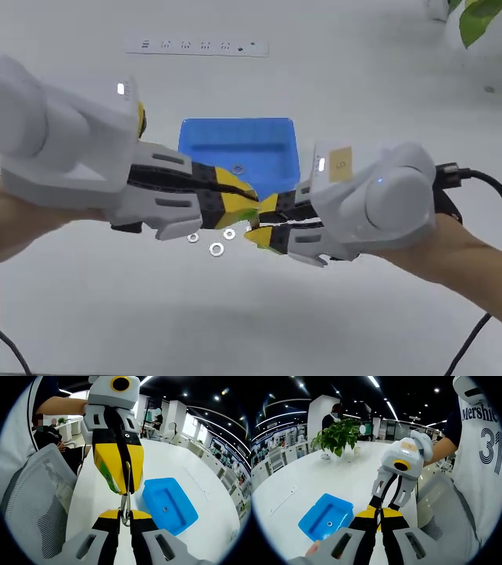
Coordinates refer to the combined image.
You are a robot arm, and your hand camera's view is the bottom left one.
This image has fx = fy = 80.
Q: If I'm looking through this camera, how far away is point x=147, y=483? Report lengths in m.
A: 0.227 m.
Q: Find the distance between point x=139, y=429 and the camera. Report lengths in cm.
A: 10.3 cm.
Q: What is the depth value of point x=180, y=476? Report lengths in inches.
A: 14.3 in.
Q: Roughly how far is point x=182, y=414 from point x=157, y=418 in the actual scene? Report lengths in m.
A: 2.885 m.
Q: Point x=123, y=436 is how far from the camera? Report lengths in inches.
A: 3.4 in.
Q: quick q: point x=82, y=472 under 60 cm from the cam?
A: Yes.
